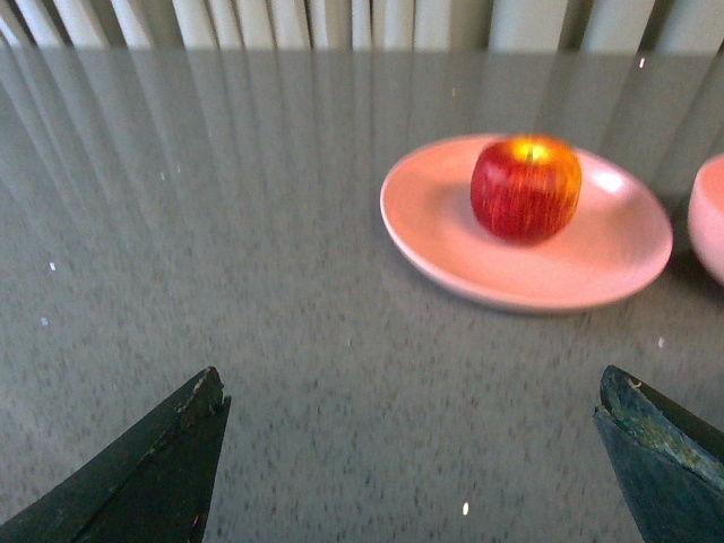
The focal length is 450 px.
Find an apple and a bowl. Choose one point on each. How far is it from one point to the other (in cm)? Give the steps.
Apple: pixel (526, 175), depth ≈ 27.2 cm
Bowl: pixel (707, 221), depth ≈ 26.2 cm
Offset in the image plane ≈ 10.7 cm
Depth offset = 27.2 − 26.2 = 1.0 cm
Distance = √(offset in the image plane² + depth offset²) = √(10.7² + 1.0²) = 10.7 cm
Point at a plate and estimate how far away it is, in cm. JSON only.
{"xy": [614, 246], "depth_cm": 30.7}
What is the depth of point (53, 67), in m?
0.626
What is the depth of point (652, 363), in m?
0.249
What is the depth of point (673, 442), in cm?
7.7
